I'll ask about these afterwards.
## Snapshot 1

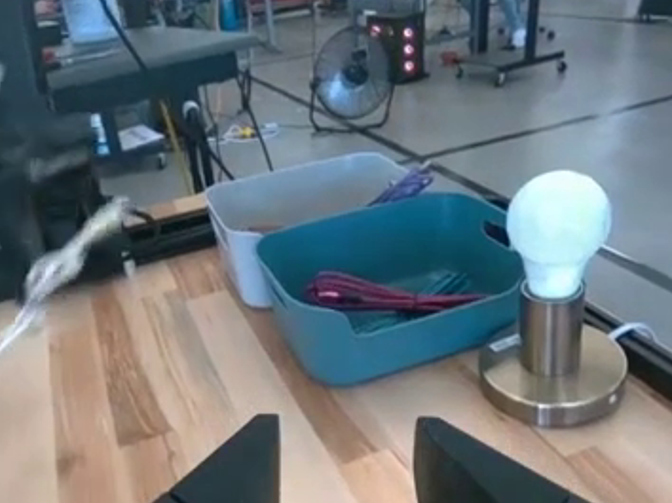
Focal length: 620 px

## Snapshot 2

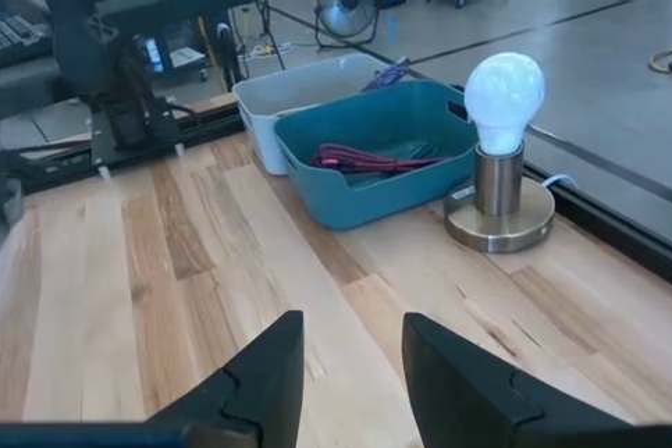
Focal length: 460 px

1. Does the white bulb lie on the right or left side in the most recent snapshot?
Right
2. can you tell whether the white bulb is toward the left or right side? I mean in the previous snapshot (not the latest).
Right
